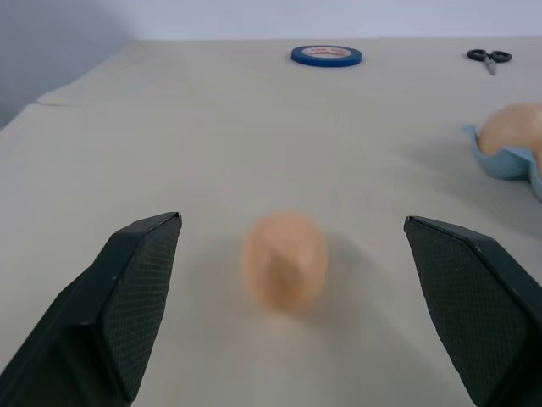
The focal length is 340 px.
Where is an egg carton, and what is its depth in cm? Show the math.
Location: (514, 163)
Endpoints: (496, 177), (511, 147)
Size in the image = sqrt((511 - 496)^2 + (177 - 147)^2) = 34 px
True size: about 2.4 cm
Depth = focal length * true size / size in the image = 340 * 2.4 / 34 = 24.0 cm
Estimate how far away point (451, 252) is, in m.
0.078
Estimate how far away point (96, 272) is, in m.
0.065
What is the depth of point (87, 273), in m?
0.065
